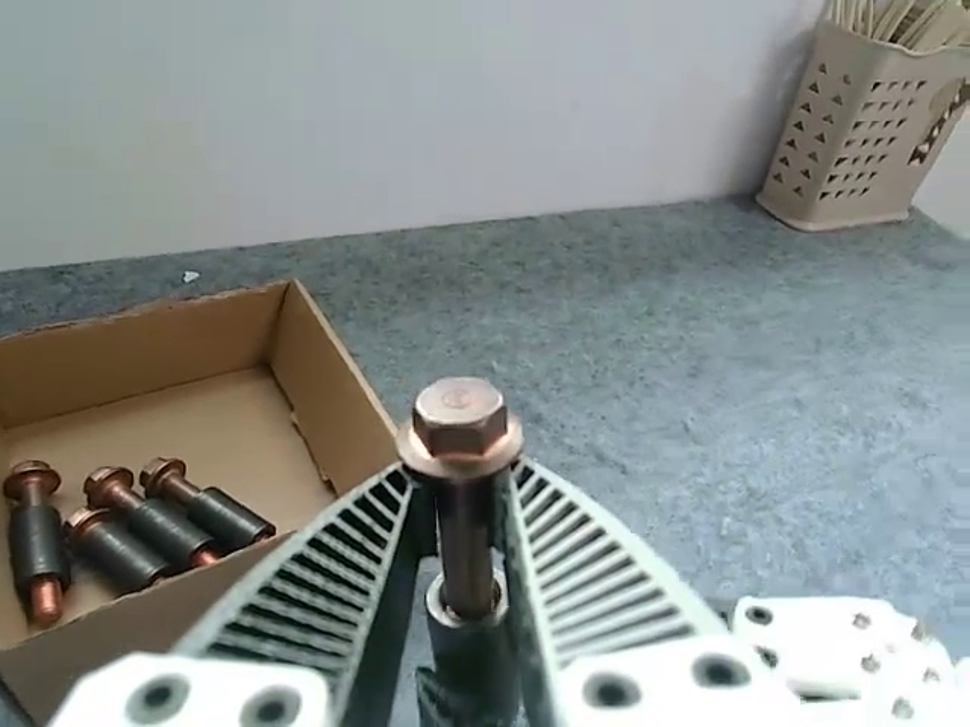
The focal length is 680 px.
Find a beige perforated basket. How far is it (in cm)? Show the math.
Location: (866, 129)
Opposite edges: (834, 227), (899, 47)
Size in the image = sqrt((899 - 834)**2 + (227 - 47)**2) = 191 px
True size ~ 14.9 cm
Depth = focal length * true size / size in the image = 680 * 14.9 / 191 = 53.0 cm
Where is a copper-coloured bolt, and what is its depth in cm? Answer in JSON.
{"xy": [458, 426], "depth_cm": 11.1}
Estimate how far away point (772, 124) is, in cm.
59.3
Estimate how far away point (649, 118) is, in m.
0.54
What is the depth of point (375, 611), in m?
0.09
